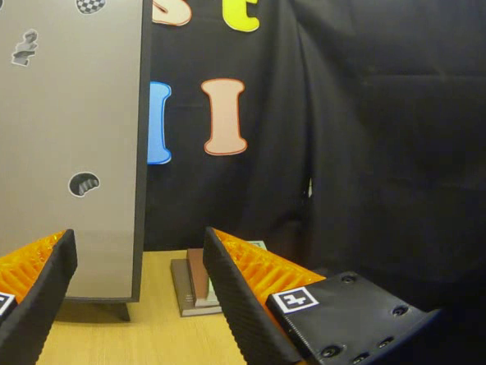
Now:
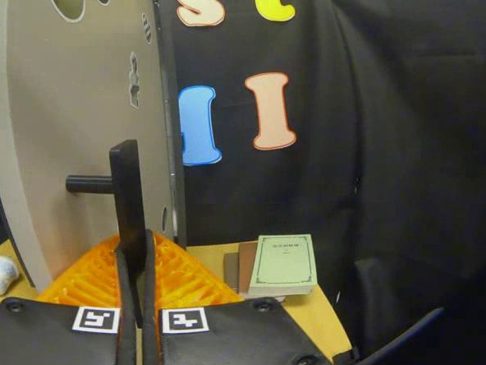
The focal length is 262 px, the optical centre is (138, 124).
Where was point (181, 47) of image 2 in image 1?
hidden
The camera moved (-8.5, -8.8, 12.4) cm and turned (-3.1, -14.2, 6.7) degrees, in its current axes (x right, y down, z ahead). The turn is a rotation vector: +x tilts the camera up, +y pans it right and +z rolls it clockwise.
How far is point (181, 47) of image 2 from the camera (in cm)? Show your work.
Same point in image 1: hidden, so can't triangulate
Estimated depth ≈ 87.8 cm
